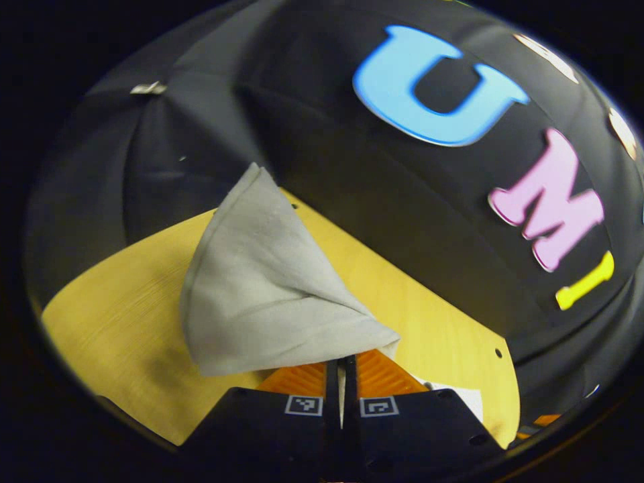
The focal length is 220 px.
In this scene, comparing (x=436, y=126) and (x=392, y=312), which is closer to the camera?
(x=436, y=126)

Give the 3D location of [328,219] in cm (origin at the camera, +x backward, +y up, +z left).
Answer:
(-64.3, 7.5, -1.9)

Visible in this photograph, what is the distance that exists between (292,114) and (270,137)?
118 millimetres

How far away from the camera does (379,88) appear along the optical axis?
0.306 metres

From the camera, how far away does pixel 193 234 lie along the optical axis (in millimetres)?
342

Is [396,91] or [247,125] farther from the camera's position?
[247,125]

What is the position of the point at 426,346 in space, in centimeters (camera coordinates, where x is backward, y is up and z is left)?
(-38.9, -27.2, -23.1)

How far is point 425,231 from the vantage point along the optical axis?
1.648 feet

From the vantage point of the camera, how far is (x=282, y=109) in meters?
0.440

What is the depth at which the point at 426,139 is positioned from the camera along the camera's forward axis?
1.144 feet

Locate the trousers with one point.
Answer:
(264,288)

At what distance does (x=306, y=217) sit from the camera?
0.609 metres

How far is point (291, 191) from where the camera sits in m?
0.640

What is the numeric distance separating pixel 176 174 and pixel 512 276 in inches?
44.52

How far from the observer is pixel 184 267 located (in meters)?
0.280

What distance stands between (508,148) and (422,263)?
0.431 meters

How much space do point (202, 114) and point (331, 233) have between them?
560 mm

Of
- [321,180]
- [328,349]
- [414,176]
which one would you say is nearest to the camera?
[328,349]
